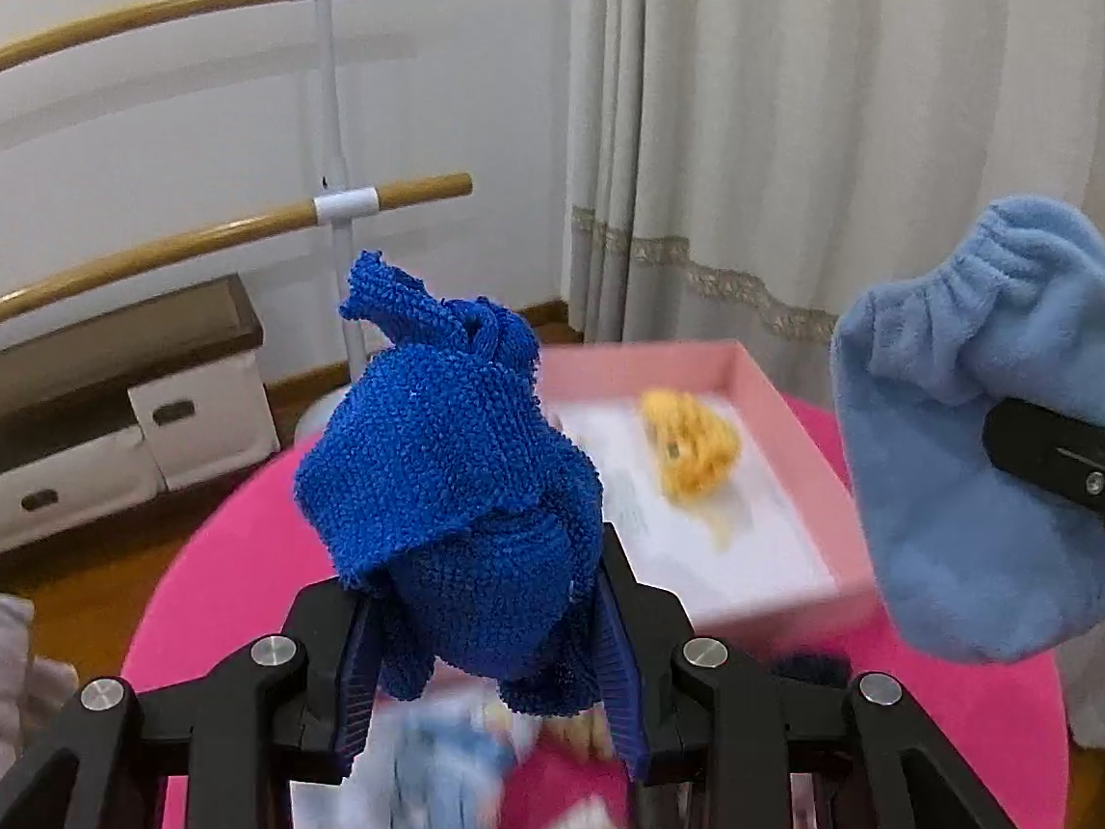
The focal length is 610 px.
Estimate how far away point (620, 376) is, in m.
0.474
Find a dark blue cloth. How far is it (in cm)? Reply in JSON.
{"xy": [440, 488], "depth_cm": 8.6}
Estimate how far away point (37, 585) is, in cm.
110.2
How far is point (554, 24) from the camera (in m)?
1.559
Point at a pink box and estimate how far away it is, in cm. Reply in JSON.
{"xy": [601, 370], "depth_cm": 47.1}
